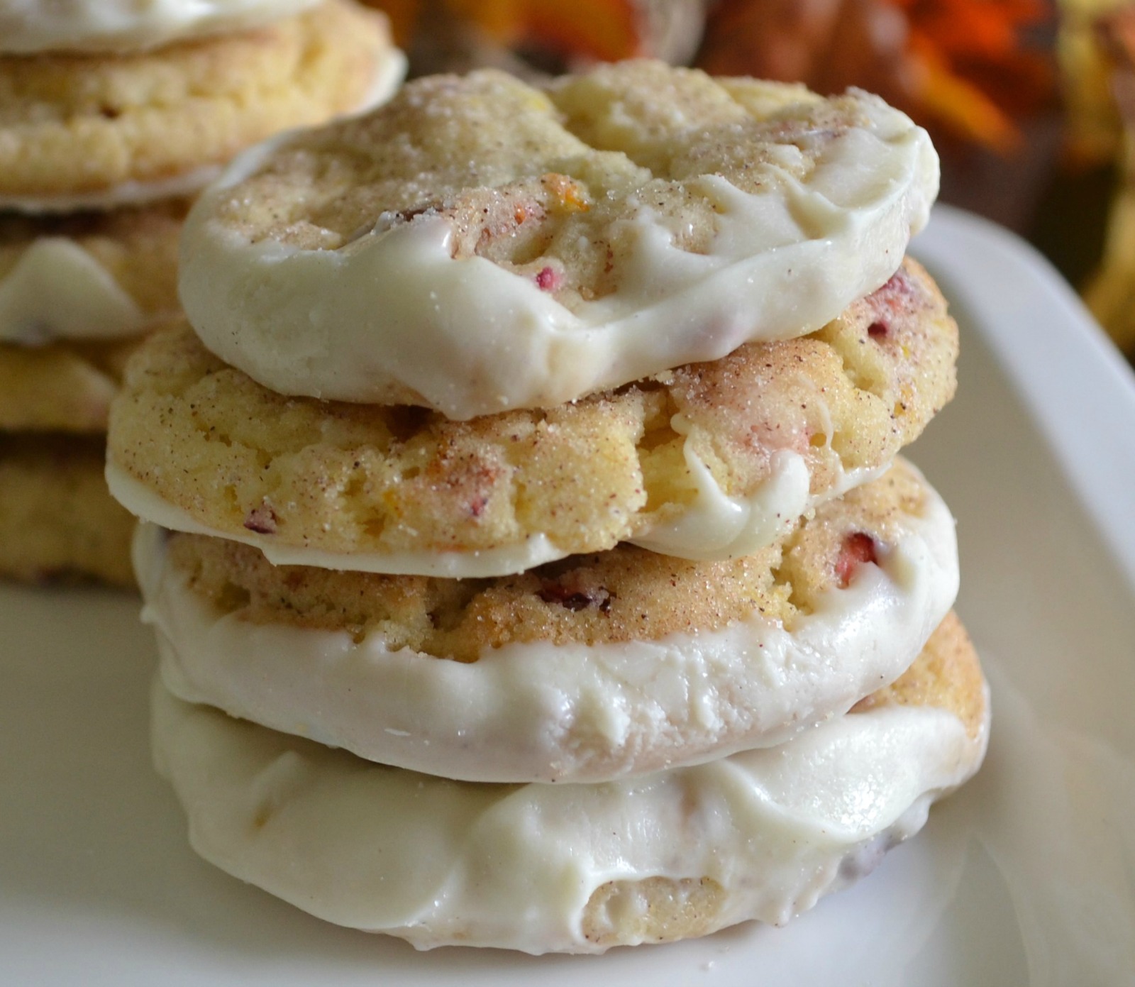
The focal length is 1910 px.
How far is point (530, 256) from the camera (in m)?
0.156
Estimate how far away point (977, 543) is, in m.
0.214
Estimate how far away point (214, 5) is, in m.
0.205
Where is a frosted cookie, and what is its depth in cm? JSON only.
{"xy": [545, 460], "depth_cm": 15.0}
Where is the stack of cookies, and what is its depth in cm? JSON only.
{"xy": [556, 512], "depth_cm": 14.8}
